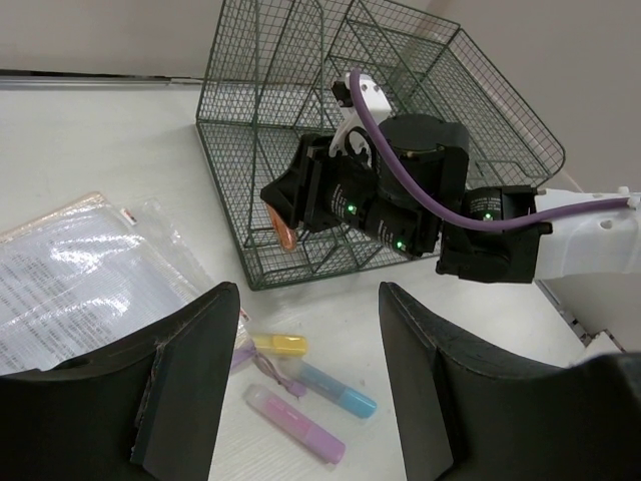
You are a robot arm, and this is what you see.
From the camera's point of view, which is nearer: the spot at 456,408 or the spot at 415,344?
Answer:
spot at 456,408
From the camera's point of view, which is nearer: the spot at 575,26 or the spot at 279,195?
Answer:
spot at 279,195
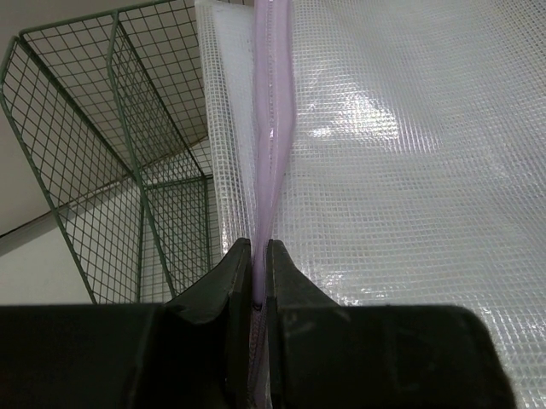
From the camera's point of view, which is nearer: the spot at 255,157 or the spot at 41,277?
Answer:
spot at 255,157
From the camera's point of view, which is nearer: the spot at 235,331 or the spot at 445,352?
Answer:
spot at 445,352
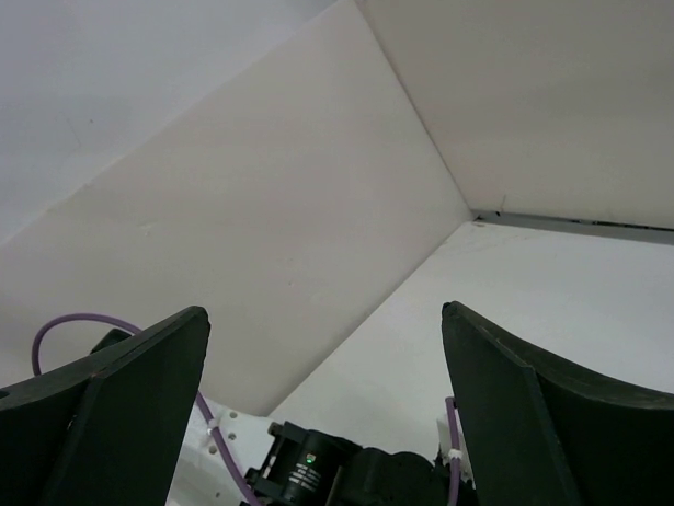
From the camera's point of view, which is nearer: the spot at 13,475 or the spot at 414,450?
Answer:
spot at 13,475
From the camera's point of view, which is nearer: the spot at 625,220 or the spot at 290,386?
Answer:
spot at 625,220
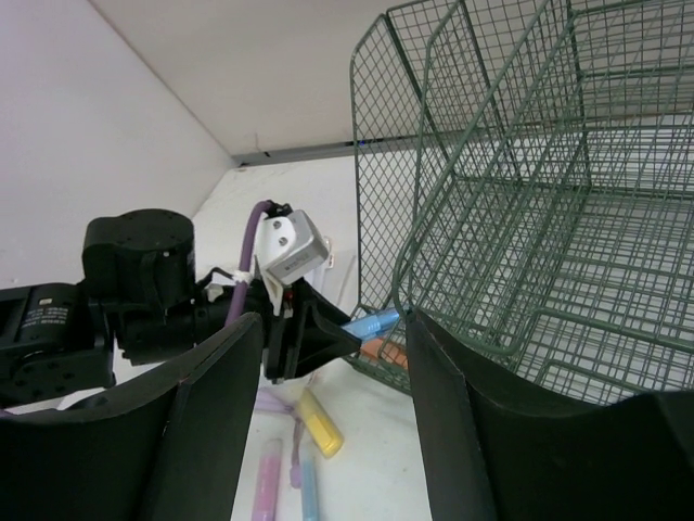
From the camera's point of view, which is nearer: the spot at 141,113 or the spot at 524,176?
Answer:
spot at 524,176
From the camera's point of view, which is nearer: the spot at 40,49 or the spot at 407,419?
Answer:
spot at 407,419
